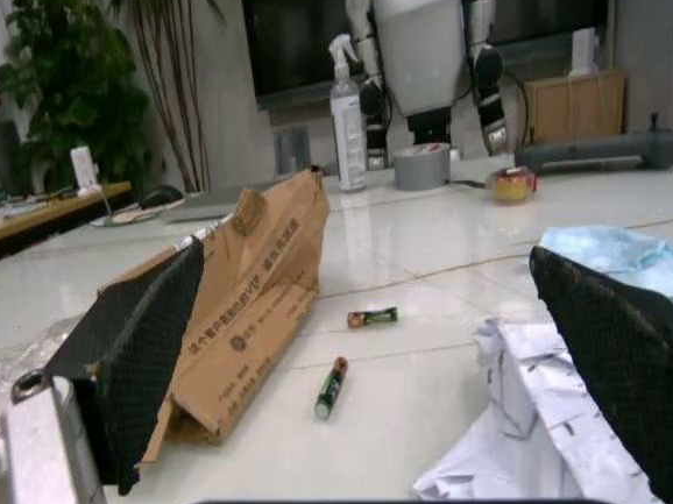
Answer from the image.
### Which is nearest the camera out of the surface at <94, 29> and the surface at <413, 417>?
surface at <413, 417>

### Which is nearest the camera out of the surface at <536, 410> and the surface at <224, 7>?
surface at <536, 410>

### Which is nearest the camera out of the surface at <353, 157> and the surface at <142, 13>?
surface at <353, 157>

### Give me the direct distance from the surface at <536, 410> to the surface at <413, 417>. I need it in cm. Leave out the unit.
8.1

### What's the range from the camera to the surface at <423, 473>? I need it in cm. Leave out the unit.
20.0

